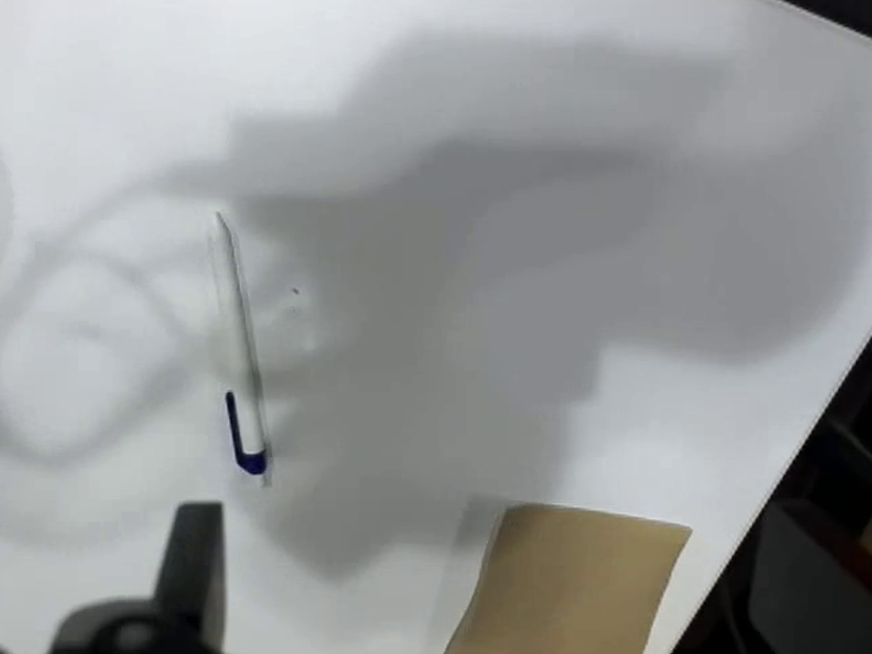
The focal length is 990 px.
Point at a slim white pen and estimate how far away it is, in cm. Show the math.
Position in the image: (243, 399)
Edge pixels: (225, 223), (251, 474)
Apparent span = sqrt((251 - 225)^2 + (474 - 223)^2) = 252 px
Actual span ≈ 12.8 cm
Distance from the camera = focal length * actual span / apparent span = 990 * 12.8 / 252 = 50.3 cm
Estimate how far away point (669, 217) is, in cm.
46.0
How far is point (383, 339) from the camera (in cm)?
48.5
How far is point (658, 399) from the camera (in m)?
0.500
